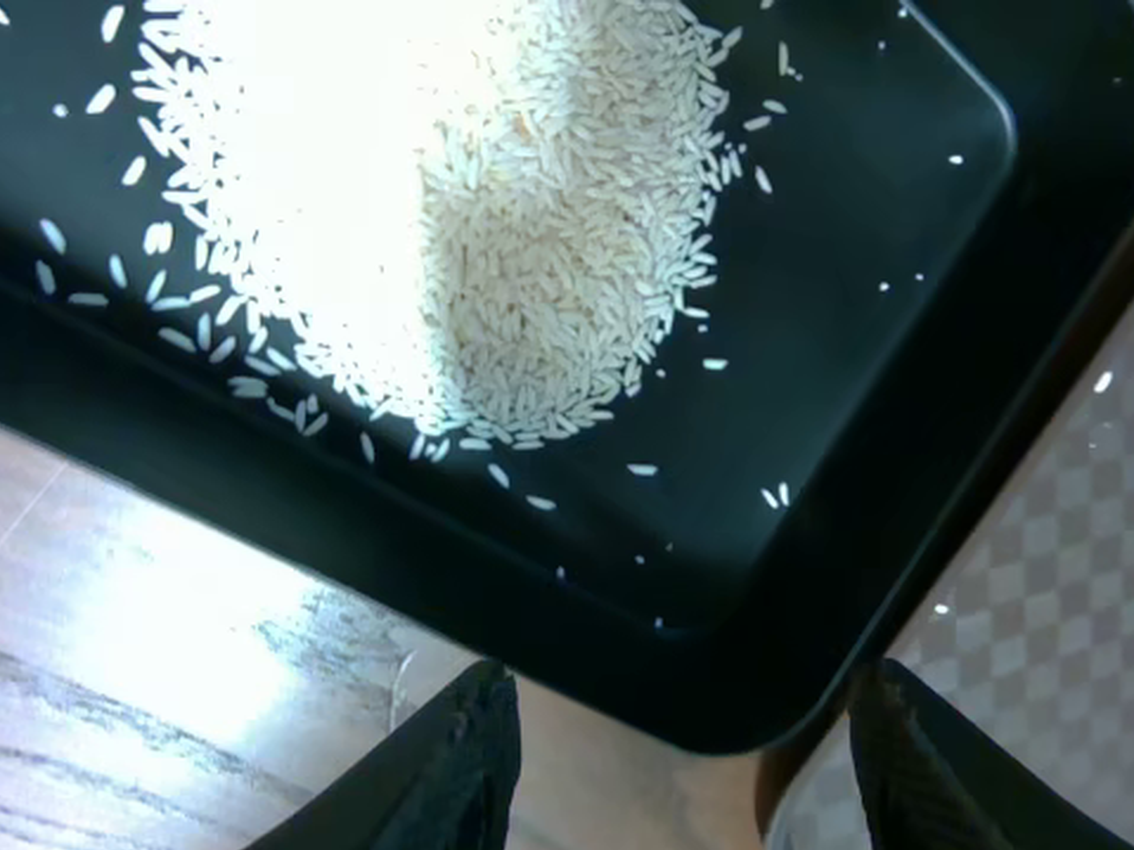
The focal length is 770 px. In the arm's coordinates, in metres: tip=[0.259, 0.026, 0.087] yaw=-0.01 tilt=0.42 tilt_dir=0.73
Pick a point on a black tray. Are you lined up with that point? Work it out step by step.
Black tray: pixel (701, 638)
Spot straight below the gripper: (547, 497)
Offset right in the picture ≈ 0.040 m
Offset up in the picture ≈ -0.041 m
Picture right, in the arm's axes = (cos(yaw), sin(yaw)) = (cos(-0.01), sin(-0.01)) = (1.000, -0.010)
Picture up, in the arm's axes = (-sin(yaw), cos(yaw)) = (0.010, 1.000)
Move = offset right * picture right + offset up * picture up = 0.040 * (1.000, -0.010) + (-0.041) * (0.010, 1.000) = (0.040, -0.041) m
New position = tip + move = (0.259, 0.026) + (0.040, -0.041) = (0.299, -0.015) m
Length of the move = sqrt(0.040^2 + (-0.041)^2) = 0.057 m
Lined up (within 0.02 m)? 0.057 >= 0.02, so no
